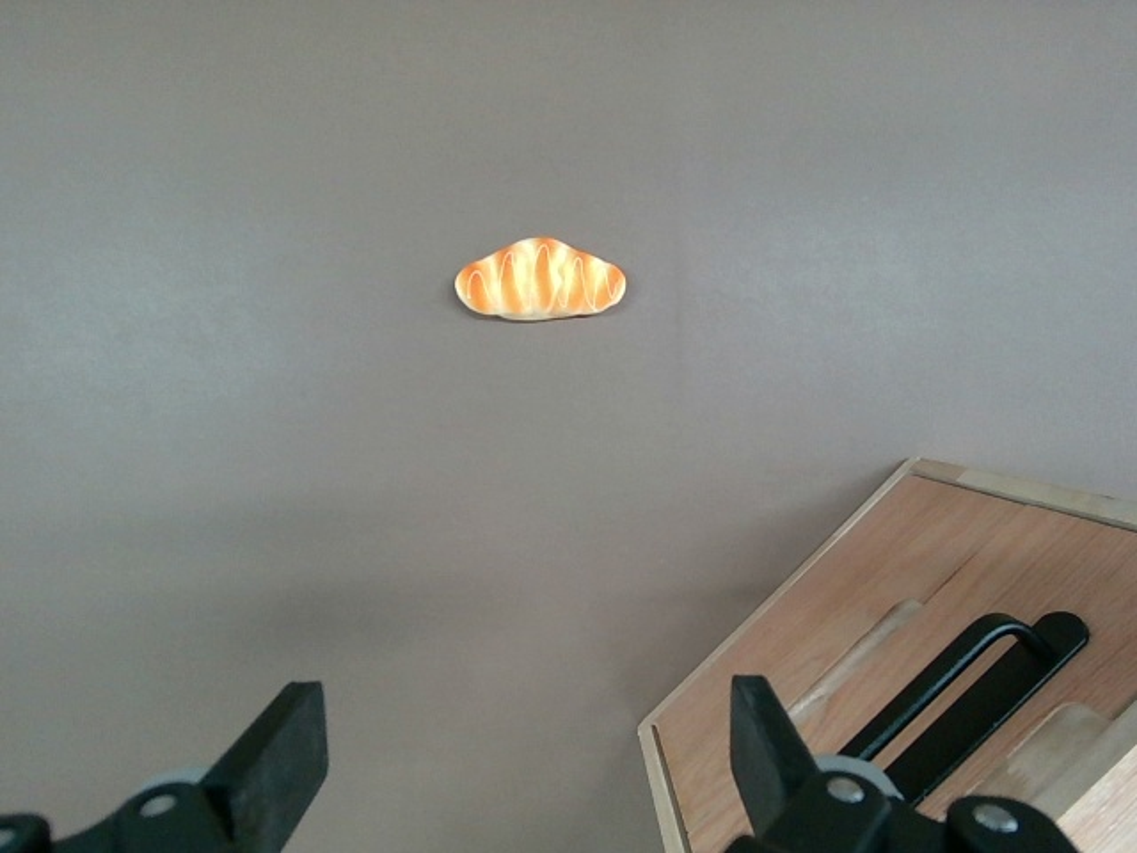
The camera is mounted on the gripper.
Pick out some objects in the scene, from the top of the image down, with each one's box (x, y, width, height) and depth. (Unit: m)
- bread roll: [455, 236, 170, 86]; 0.536 m
- wooden drawer: [640, 460, 497, 393]; 0.465 m

